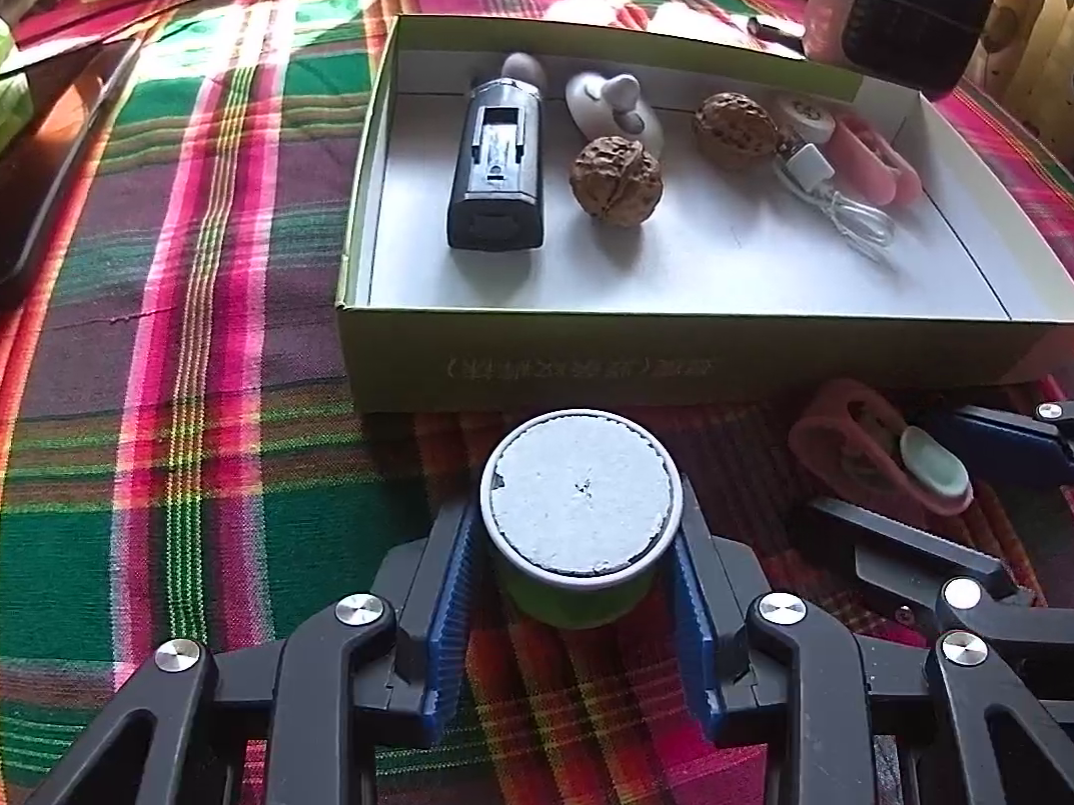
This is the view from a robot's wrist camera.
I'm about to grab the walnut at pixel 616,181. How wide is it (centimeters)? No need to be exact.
roughly 3 centimeters
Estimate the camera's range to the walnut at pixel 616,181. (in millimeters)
Roughly 173 millimeters.
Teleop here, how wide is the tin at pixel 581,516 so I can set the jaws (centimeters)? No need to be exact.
About 3 centimeters, judging by the image.
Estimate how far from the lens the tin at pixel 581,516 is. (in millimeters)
The camera is 98 millimeters from the tin at pixel 581,516.
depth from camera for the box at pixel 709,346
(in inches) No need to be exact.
5 inches, roughly.
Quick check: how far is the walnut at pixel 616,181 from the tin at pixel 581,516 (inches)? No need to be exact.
About 4 inches apart.
